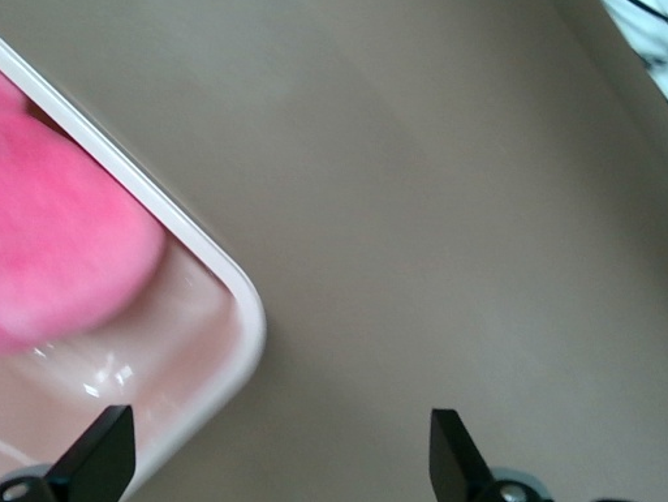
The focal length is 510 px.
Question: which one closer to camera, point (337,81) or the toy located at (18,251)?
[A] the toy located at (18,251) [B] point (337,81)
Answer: A

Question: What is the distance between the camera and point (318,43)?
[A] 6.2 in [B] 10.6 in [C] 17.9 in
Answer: C

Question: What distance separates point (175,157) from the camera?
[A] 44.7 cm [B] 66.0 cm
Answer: A

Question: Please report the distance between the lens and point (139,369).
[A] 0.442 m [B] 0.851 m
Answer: A

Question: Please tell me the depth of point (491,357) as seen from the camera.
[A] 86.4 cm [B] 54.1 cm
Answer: B

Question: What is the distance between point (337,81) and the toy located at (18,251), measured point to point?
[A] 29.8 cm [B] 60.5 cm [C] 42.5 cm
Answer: A

